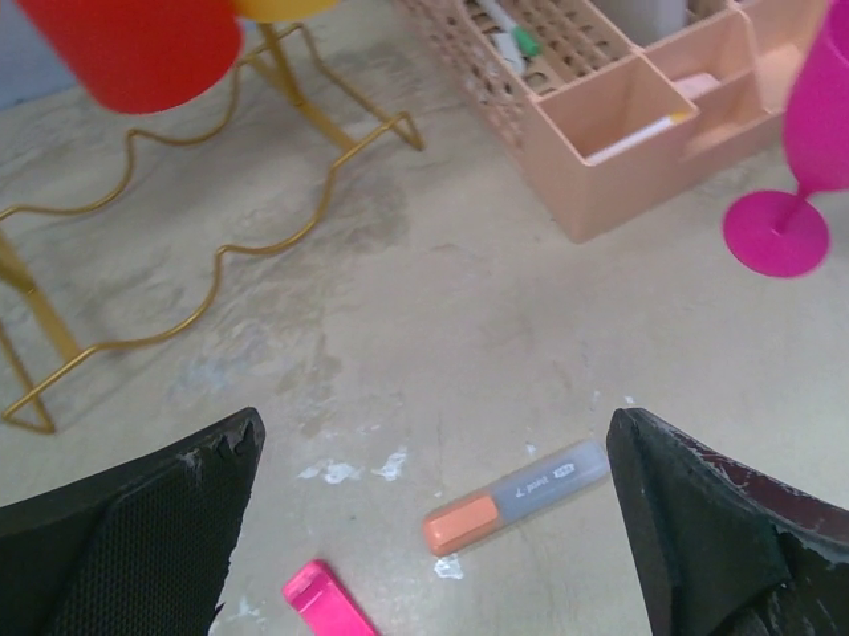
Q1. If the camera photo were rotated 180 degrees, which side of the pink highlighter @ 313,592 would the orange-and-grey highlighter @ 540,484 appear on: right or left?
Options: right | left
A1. left

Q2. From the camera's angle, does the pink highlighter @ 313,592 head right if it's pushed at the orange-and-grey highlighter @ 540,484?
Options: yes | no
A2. yes

